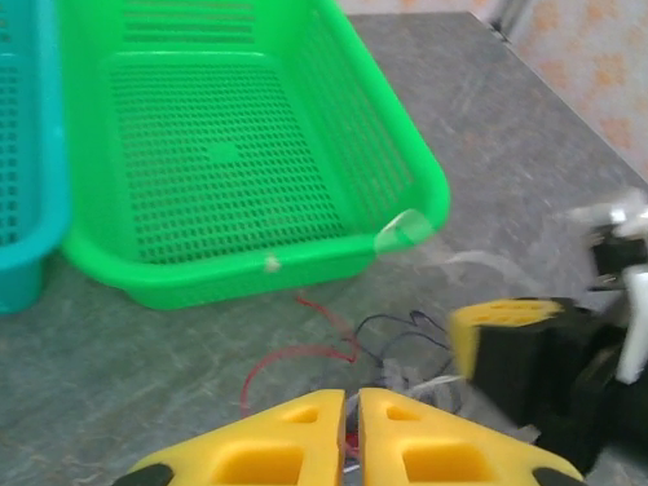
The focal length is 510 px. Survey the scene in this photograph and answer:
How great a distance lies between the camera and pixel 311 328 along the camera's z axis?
388mm

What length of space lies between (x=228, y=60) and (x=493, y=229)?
337 millimetres

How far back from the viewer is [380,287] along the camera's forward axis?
0.425 meters

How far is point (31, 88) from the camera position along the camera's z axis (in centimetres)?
46.1

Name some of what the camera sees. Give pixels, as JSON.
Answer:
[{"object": "red cable", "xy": [290, 353]}, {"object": "dark cable", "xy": [383, 313]}, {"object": "pale cable", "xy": [462, 259]}]

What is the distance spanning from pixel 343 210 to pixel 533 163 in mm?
264

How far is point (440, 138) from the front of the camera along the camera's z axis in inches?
22.28

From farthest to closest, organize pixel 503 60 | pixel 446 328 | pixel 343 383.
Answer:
pixel 503 60, pixel 446 328, pixel 343 383

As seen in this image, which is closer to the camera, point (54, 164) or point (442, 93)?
point (54, 164)

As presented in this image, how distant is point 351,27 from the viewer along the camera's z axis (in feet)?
1.557

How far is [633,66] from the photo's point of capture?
2.206 feet

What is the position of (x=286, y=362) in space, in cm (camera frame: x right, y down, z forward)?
(-2.6, 8.5, 36.8)

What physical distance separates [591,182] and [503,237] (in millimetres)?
177

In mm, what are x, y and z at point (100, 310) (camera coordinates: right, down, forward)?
(-155, 47, 361)

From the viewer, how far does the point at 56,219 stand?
0.269 metres

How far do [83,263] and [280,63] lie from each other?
368 millimetres

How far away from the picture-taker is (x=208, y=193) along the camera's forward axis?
17.16 inches

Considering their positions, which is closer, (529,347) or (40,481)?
(529,347)
